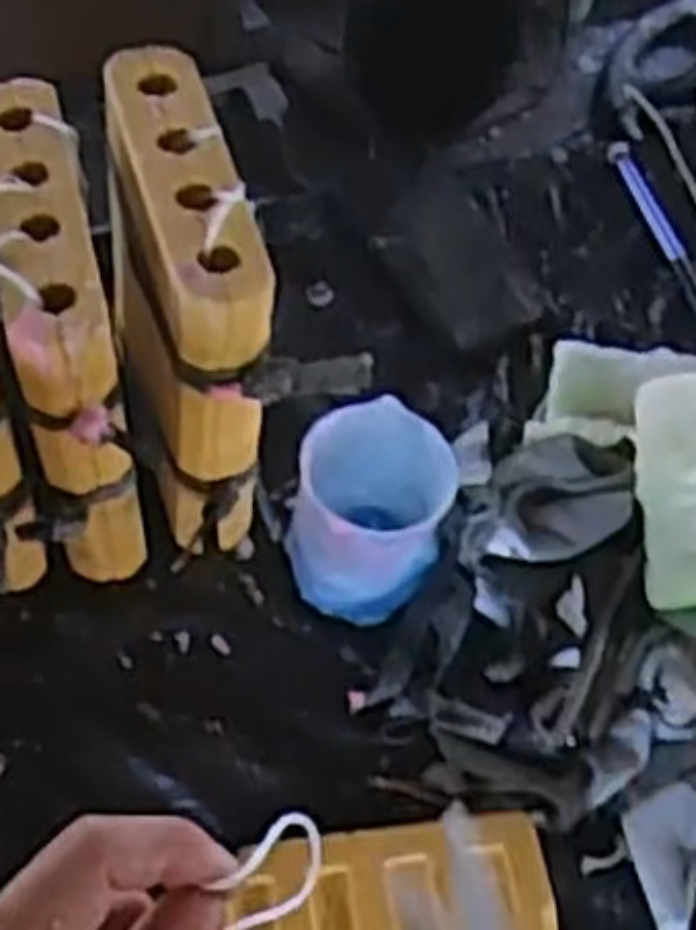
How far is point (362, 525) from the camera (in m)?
0.679
